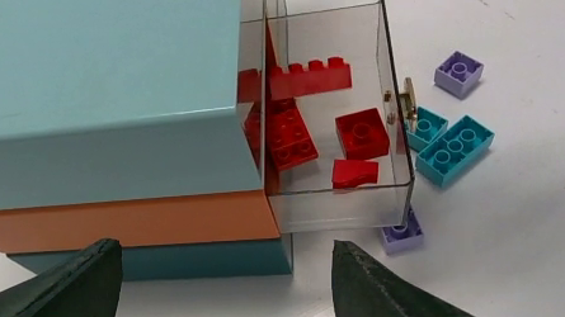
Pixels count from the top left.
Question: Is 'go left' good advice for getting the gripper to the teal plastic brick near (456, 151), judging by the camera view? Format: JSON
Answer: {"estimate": "no"}

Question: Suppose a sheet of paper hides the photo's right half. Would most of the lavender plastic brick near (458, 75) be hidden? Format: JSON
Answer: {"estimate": "yes"}

